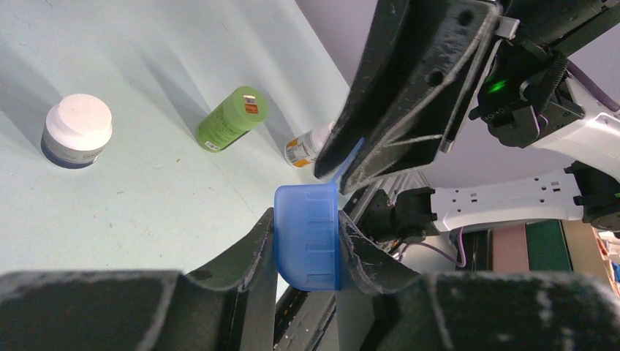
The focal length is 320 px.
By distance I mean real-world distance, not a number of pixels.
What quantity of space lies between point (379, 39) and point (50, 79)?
0.360 meters

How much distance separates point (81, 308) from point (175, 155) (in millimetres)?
411

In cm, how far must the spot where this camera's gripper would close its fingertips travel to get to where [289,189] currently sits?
3.8

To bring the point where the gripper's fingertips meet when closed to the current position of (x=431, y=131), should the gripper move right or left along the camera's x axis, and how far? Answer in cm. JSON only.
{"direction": "right", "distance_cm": 7.8}

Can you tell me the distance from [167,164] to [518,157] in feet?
2.462

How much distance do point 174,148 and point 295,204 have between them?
1.147 feet

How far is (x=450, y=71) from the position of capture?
17.0 centimetres

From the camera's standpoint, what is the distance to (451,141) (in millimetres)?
216

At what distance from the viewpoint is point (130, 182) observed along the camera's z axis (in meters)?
0.363

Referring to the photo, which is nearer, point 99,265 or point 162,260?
point 99,265

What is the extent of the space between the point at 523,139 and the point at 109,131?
1.251 feet

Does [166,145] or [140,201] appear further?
[166,145]

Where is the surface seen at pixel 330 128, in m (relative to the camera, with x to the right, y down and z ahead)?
(0.027, -0.072, 0.478)

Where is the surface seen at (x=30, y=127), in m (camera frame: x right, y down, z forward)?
(-0.284, -0.049, 0.314)

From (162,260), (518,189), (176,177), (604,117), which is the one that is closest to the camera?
(604,117)

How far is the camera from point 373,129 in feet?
0.596

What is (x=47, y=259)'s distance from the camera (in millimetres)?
293

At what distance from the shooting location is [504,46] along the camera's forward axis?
24.3cm

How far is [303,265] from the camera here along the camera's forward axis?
10.5cm

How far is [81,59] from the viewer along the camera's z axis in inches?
14.37

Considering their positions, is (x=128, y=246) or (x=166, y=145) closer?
(x=128, y=246)

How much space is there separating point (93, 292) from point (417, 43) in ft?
0.613

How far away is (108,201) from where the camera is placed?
342 millimetres

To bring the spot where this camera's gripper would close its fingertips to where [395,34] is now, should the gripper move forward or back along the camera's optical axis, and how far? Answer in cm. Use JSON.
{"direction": "forward", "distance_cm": 2.7}

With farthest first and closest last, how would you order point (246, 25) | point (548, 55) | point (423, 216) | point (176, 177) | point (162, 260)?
point (246, 25) > point (423, 216) > point (176, 177) > point (162, 260) > point (548, 55)

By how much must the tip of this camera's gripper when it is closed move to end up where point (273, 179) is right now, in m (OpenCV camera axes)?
(-0.061, -0.013, 0.361)

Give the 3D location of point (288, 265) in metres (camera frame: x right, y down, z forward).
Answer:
(-0.008, 0.030, 0.106)
